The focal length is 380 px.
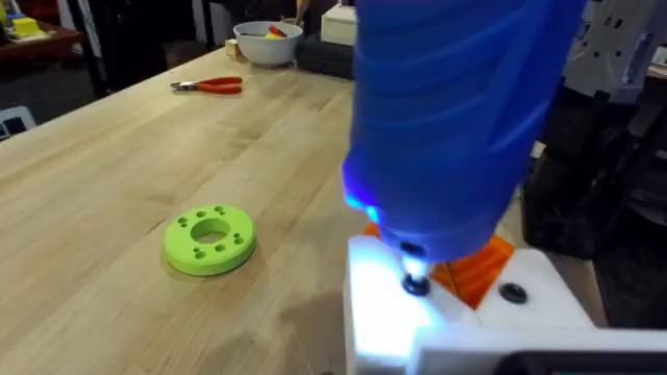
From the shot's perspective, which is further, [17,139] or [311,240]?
[17,139]

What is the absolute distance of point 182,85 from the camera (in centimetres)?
72.1

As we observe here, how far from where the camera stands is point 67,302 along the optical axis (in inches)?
12.94

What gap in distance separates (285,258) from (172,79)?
1.821 feet

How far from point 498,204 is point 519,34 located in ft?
0.166

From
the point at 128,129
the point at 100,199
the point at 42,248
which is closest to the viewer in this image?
the point at 42,248

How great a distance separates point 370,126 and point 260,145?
477 millimetres

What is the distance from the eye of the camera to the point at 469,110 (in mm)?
95

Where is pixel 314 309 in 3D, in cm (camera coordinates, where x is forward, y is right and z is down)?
(33.7, -1.4, 10.5)

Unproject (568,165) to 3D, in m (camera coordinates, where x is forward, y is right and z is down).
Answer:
(0.412, 0.259, -0.029)

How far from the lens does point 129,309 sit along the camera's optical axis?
326 millimetres

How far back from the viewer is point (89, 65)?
7.460ft

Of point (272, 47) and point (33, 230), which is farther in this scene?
point (272, 47)

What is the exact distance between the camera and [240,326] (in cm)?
31.9

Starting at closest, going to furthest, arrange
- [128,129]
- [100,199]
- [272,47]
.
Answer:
[100,199]
[128,129]
[272,47]

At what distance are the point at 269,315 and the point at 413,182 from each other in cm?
25.7

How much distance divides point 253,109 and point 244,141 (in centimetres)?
11.4

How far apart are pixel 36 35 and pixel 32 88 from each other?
6.742 ft

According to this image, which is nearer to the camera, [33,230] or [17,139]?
[33,230]

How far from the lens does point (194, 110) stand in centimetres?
65.5

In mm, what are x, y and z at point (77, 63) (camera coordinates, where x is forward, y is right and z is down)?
(3401, -2268, -1152)

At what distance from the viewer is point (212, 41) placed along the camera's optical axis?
8.510 ft

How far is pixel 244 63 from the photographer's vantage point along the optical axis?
86.9 cm
